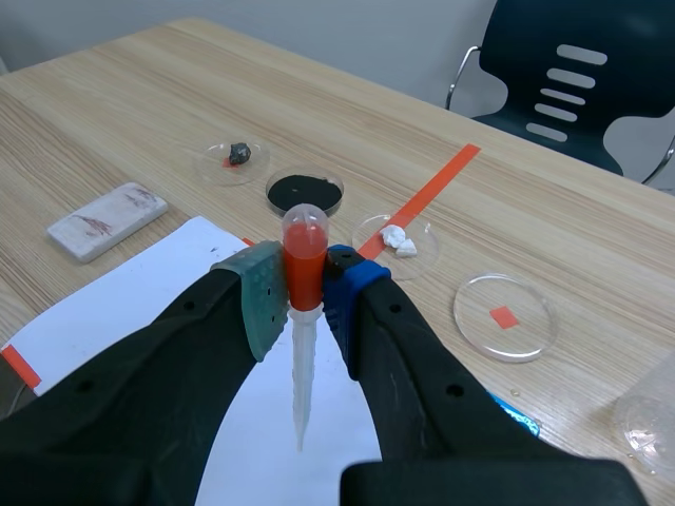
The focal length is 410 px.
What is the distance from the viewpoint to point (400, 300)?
92 millimetres

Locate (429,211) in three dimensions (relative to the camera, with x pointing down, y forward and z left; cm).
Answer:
(-4.4, 46.6, -9.6)

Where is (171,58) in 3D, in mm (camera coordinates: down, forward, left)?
(-332, 706, 299)

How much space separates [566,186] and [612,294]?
0.165 m

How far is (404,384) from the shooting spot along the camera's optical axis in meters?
0.071

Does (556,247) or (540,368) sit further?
(556,247)

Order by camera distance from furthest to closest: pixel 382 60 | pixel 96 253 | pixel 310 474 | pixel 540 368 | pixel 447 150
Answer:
pixel 382 60 → pixel 447 150 → pixel 96 253 → pixel 540 368 → pixel 310 474

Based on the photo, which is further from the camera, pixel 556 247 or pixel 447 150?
pixel 447 150

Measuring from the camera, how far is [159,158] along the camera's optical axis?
516 millimetres

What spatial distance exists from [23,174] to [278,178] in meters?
0.308

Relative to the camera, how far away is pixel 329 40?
1.194 meters

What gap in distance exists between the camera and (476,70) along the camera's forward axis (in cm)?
111.9

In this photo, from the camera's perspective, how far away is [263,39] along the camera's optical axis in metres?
1.256

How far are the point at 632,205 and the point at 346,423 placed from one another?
42.7 cm

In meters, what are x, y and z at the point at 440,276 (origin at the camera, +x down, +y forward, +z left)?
(0.026, 0.404, -0.094)

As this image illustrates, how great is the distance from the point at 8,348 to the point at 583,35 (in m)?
1.122

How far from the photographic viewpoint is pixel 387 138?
56.0 centimetres

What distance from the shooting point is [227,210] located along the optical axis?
0.457 meters

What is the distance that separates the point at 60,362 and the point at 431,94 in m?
1.138

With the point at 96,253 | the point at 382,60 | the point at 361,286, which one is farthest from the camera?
the point at 382,60

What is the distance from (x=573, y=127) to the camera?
1057 mm

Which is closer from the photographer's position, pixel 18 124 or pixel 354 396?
pixel 354 396

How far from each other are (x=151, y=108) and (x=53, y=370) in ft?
1.343
